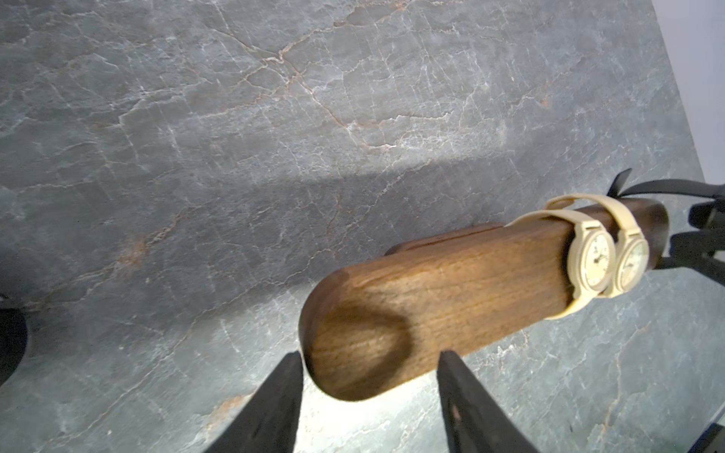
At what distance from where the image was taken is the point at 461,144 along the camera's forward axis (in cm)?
23.2

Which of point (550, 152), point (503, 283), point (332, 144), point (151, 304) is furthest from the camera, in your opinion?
point (550, 152)

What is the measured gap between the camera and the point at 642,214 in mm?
154

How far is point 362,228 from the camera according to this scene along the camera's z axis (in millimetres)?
191

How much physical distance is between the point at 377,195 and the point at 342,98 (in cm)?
7.6

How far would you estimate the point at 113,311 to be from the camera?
13.9cm

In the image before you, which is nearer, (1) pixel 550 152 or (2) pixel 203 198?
(2) pixel 203 198

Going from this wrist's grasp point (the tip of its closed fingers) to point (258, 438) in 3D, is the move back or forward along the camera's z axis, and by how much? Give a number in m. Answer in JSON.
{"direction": "back", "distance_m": 0.035}

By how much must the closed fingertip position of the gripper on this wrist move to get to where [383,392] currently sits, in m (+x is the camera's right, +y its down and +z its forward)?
(0.007, 0.012, 0.006)

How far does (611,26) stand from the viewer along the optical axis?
343 millimetres

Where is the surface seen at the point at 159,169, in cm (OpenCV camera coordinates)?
(-12.5, -3.0, 15.4)

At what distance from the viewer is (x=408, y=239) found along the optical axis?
20.3cm

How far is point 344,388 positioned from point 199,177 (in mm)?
145

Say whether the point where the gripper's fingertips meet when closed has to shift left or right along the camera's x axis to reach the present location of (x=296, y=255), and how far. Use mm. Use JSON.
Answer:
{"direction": "left", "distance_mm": 47}

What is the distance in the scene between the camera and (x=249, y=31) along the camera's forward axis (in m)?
0.18

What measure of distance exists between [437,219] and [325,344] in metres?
0.15

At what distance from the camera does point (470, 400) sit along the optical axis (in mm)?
70

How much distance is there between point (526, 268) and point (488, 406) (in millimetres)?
79

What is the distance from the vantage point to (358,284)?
0.312 feet

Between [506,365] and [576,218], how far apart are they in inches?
5.69

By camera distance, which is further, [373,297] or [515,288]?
[515,288]

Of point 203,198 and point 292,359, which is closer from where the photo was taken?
point 292,359

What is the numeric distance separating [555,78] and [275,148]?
31.8 centimetres

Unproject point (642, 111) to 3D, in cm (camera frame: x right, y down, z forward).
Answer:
(37.6, -14.2, 34.4)

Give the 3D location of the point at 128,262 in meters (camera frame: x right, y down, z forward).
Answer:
(-0.134, 0.021, 0.144)

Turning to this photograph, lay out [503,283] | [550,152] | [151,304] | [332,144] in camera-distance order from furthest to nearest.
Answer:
[550,152]
[332,144]
[151,304]
[503,283]

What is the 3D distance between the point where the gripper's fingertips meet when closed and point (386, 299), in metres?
0.02
